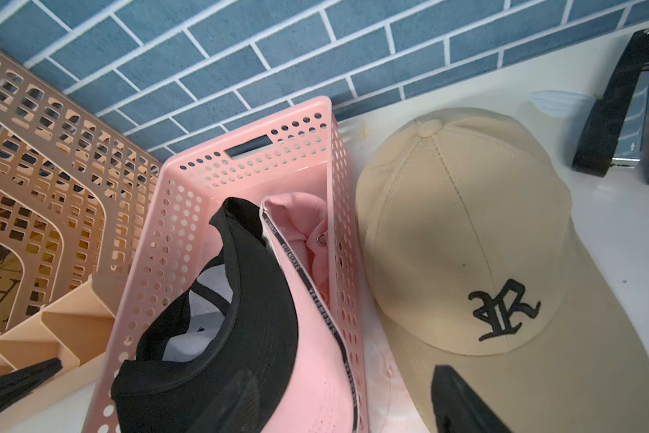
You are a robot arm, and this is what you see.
the black stapler near (634, 109) from gripper fingertips = 34.5 centimetres
sideways offset of the beige cap near (471, 244) from fingertips = right 9.1 centimetres
